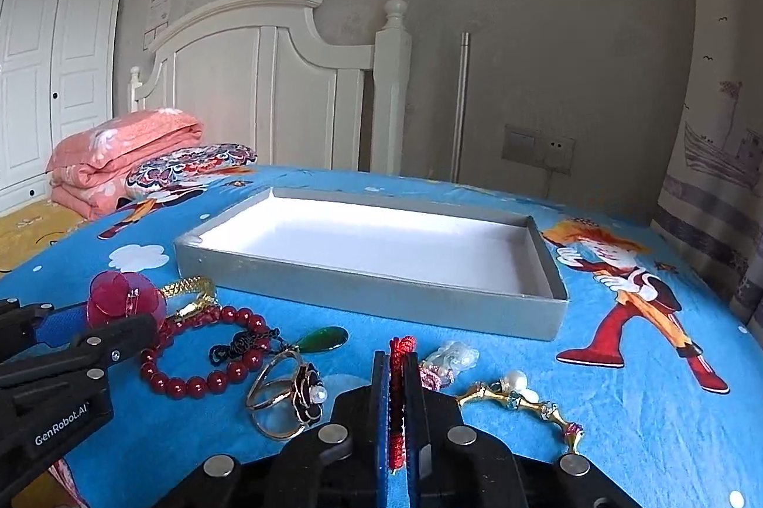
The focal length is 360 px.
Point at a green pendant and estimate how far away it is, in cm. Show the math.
Pixel: (322, 339)
Edges: (295, 344), (348, 335)
Size in pixels = √((348 − 295)² + (344 − 335)²) = 54 px
Real size ≈ 3.3 cm
Depth = focal length × real size ÷ size in pixels = 360 × 3.3 ÷ 54 = 22.0 cm
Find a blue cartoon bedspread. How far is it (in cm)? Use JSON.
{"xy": [652, 415], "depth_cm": 16.1}
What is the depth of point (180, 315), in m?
0.200
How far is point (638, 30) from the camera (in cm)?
55.3
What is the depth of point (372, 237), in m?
0.349
